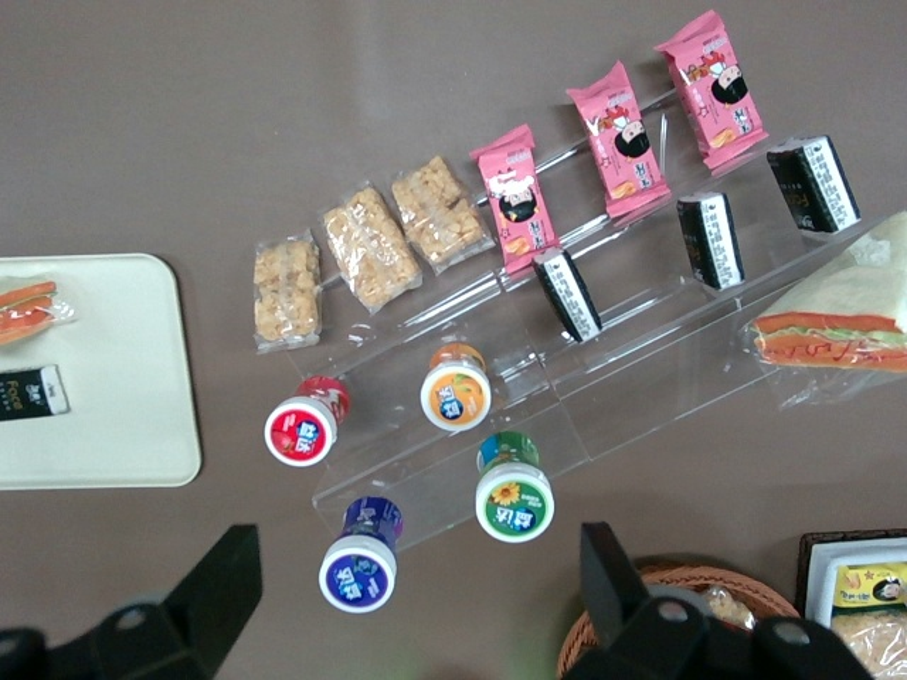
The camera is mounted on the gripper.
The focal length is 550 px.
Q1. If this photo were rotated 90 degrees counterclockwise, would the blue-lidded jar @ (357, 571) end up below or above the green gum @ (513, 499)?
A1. below

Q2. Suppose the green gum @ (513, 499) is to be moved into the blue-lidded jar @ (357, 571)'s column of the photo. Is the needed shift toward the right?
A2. no

